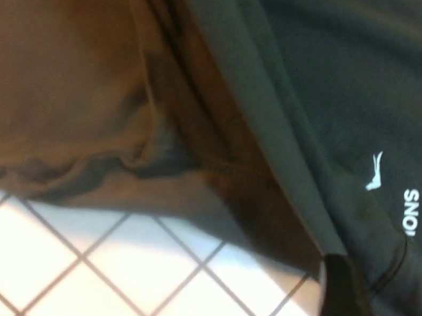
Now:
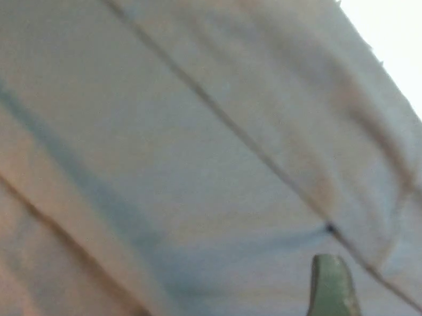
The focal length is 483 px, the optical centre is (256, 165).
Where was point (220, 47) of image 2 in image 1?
out of view
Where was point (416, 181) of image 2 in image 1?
out of view
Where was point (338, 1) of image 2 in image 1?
out of view
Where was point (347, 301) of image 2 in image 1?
on the gripper
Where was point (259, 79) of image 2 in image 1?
out of view
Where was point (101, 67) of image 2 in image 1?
out of view
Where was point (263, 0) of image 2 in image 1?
out of view
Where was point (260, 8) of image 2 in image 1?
out of view
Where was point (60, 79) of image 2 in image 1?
out of view
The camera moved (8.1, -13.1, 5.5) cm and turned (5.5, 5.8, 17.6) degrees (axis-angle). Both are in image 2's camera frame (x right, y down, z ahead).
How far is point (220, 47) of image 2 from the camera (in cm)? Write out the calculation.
In image 1: out of view, so can't triangulate
Depth by eye ≈ 30.3 cm
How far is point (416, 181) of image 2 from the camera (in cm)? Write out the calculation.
In image 1: out of view, so can't triangulate
Depth by eye ≈ 32.6 cm
